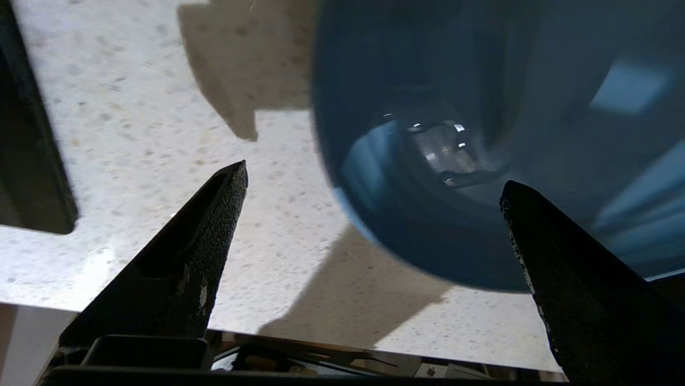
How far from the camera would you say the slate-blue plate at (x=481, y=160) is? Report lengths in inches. 6 inches
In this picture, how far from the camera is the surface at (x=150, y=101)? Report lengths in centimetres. 13 centimetres
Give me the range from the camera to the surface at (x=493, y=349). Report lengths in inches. 12 inches
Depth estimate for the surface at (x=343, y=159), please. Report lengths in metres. 0.12 metres
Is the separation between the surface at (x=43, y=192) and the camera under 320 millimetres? yes
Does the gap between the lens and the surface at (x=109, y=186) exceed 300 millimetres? no
